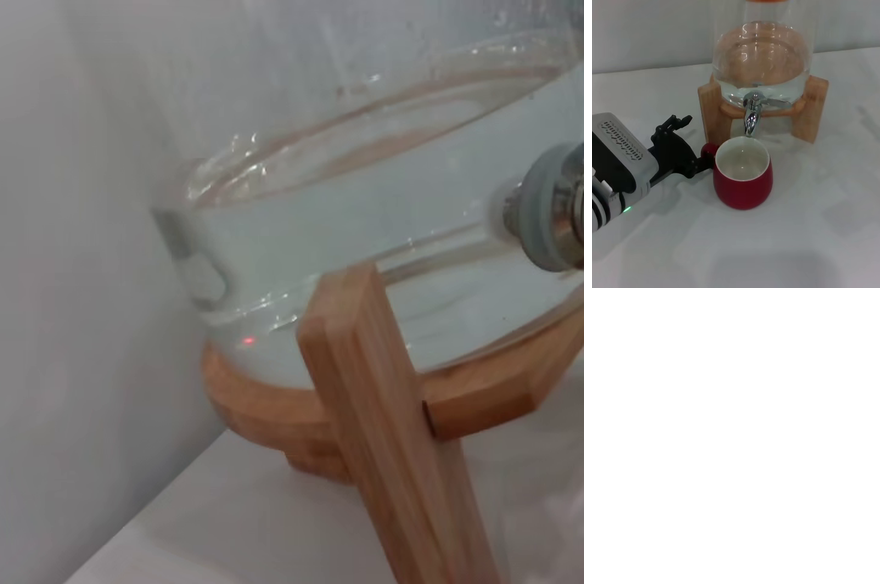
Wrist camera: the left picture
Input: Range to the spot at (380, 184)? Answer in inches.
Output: 7.2
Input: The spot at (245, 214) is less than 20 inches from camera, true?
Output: yes
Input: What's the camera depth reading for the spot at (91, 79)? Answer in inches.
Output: 14.4
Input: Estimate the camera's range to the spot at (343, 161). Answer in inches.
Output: 7.3
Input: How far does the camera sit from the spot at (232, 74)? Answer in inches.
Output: 7.8
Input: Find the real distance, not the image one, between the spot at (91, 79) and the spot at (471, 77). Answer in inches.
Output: 9.6
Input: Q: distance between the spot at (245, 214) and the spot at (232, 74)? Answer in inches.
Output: 1.5
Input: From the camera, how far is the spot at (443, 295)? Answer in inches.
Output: 7.7
